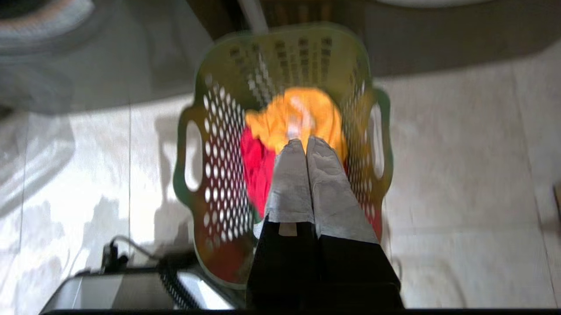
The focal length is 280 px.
Q1. What's the distance from my viewpoint to the spot at (x=192, y=107) (cm)? Just the number.
A1. 42.2

Q2. What's the distance from my viewpoint to the yellow garment at pixel (x=298, y=113) (cm)? Just the number.
A2. 60.7

Q3. What's the distance from my viewpoint to the basket at pixel (x=219, y=153) (cm)? Just the number.
A3. 50.9

Q4. What's the distance from my viewpoint to the spot at (x=254, y=124) (cm)? Just the number.
A4. 57.7

Q5. What's the distance from my viewpoint to the spot at (x=159, y=29) (cm)? Just the number.
A5. 49.7

Q6. What's the distance from my viewpoint to the spot at (x=92, y=112) (cm)? Just the number.
A6. 81.2

Q7. Estimate the true distance between the basket at pixel (x=219, y=153) and the yellow garment at pixel (x=298, y=113). (in cm) Just the number.
A7. 19.7

